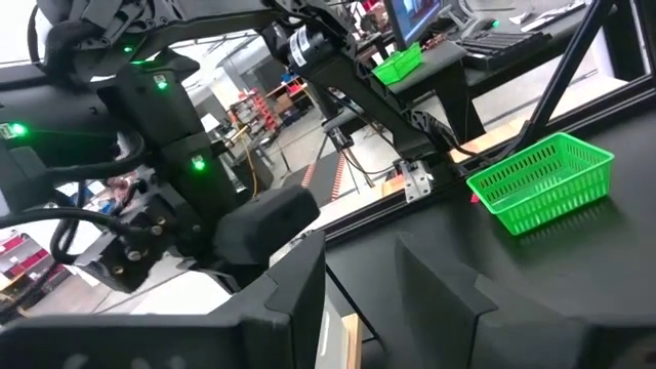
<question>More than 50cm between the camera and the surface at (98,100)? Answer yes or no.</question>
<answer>No.</answer>
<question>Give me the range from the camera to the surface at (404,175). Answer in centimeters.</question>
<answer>67.7cm.</answer>
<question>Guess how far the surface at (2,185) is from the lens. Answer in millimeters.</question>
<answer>158mm.</answer>
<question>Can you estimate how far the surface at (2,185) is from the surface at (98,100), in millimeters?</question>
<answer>69mm.</answer>
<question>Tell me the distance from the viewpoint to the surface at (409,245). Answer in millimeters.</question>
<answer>93mm.</answer>
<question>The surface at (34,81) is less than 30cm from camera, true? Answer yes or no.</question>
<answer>Yes.</answer>
